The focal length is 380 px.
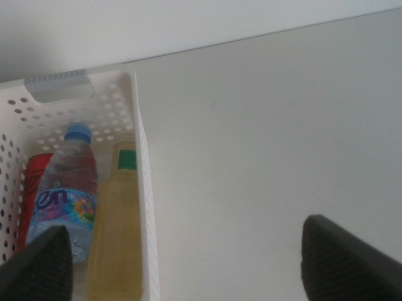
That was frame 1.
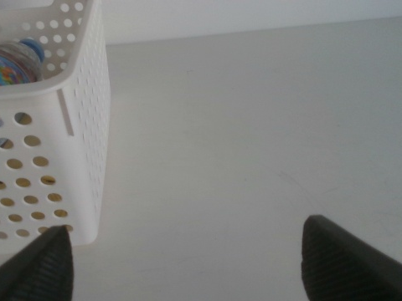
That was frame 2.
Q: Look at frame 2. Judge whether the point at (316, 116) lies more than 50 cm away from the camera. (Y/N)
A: N.
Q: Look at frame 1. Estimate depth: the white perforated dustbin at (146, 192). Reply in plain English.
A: I'd estimate 35.7 cm.
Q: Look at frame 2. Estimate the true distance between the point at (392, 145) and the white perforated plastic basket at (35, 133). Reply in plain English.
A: 31.5 cm
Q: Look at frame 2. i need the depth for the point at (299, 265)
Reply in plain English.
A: It's about 26.4 cm away.
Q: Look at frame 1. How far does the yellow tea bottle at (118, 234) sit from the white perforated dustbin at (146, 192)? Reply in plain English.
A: Best guess: 6.1 cm.
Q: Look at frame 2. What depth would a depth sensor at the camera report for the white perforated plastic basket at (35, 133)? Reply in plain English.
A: 20.1 cm from the camera.
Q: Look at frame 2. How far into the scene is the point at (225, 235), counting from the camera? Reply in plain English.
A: Estimated at 28.6 cm.
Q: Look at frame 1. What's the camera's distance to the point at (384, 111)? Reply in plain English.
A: The point at (384, 111) sits about 51.2 cm away.
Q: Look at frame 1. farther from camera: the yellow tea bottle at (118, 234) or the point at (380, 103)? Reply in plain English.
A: Looks like the point at (380, 103).
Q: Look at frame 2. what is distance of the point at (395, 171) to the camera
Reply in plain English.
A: About 33.7 cm.
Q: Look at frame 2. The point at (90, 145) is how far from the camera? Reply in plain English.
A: It's roughly 26.0 cm from the lens.
